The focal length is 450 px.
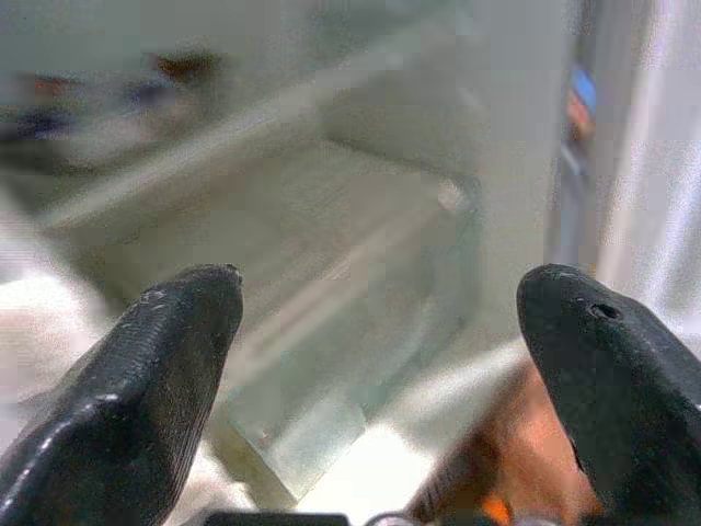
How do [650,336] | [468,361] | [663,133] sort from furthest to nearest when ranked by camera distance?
1. [468,361]
2. [663,133]
3. [650,336]

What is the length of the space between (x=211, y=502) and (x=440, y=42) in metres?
0.436

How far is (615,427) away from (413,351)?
0.503m

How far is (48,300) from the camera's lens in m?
0.184

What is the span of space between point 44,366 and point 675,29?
1.384 ft

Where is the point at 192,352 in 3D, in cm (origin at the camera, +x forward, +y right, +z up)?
(7.3, -2.7, -1.5)

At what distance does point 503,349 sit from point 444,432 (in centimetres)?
15.2

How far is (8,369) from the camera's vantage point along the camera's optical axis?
148mm

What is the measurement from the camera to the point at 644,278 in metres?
0.410

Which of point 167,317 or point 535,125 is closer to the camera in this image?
point 167,317

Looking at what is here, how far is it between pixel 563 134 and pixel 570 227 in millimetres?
107

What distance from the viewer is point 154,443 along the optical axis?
64 mm

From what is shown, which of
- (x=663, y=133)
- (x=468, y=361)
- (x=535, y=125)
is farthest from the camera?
(x=468, y=361)

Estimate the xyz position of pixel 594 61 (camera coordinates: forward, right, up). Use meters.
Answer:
(0.370, 0.198, 0.169)

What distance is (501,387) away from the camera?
590 millimetres

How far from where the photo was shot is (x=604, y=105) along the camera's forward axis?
0.382m

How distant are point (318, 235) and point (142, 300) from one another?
395 mm

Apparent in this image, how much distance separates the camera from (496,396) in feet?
1.909

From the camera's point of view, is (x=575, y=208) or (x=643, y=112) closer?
(x=643, y=112)

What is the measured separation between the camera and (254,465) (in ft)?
1.359

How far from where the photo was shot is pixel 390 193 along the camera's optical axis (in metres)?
0.503

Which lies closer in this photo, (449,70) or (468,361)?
(449,70)

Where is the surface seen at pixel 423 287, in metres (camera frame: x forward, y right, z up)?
(0.514, 0.077, -0.028)
